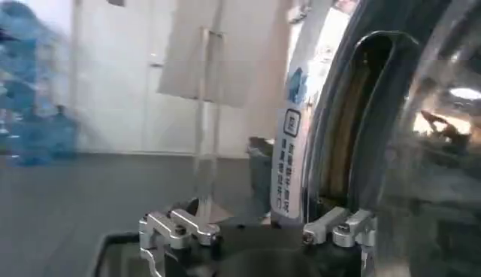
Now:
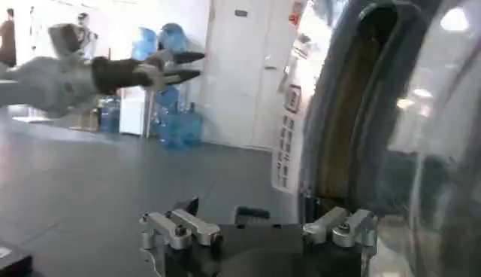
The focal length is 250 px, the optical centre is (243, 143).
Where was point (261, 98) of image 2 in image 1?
[148, 99]
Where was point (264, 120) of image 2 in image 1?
[155, 122]
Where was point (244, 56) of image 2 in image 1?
[125, 51]
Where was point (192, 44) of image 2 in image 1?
[51, 32]
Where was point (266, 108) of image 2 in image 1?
[155, 109]
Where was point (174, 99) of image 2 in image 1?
[30, 102]
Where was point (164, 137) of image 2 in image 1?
[18, 151]
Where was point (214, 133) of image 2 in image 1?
[93, 140]
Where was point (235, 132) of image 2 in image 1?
[121, 137]
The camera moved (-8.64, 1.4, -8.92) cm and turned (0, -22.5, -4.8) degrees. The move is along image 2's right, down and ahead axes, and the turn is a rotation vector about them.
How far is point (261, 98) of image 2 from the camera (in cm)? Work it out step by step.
Same point in image 1: (148, 99)
Lens distortion: small
With the camera's turn undone = (148, 99) rotated by (0, 22.5, 4.8) degrees = (254, 98)
Parallax in x = 254 - 261 = -7 px, too small to triangulate
Estimated depth ~ 302.0 cm
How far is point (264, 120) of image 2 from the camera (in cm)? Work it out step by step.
Same point in image 1: (155, 122)
Lens distortion: small
With the camera's turn undone = (155, 122) rotated by (0, 22.5, 4.8) degrees = (258, 120)
Parallax in x = 258 - 264 = -6 px, too small to triangulate
Estimated depth ~ 306.6 cm
